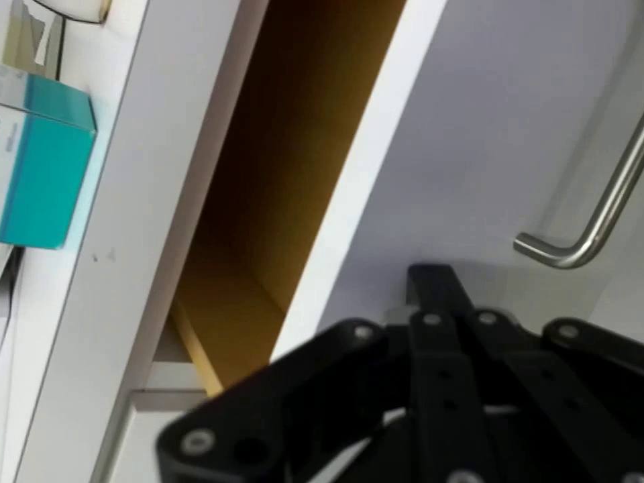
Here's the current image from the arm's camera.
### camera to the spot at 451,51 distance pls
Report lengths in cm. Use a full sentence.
The spot at 451,51 appears at a camera distance of 13.9 centimeters.

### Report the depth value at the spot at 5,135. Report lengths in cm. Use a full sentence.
The camera is separated from the spot at 5,135 by 24.4 centimeters.

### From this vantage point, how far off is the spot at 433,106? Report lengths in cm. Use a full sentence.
The camera sees the spot at 433,106 at a depth of 14.4 centimeters.

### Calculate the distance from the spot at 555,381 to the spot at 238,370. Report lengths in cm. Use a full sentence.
Measured in 3D, the distance from the spot at 555,381 to the spot at 238,370 is 22.1 centimeters.

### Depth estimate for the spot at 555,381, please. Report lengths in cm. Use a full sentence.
The z-distance from the camera to the spot at 555,381 is 9.3 centimeters.

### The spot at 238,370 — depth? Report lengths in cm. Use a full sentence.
The distance from the camera to the spot at 238,370 comes out to 28.8 centimeters.

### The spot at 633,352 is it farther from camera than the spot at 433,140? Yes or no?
No

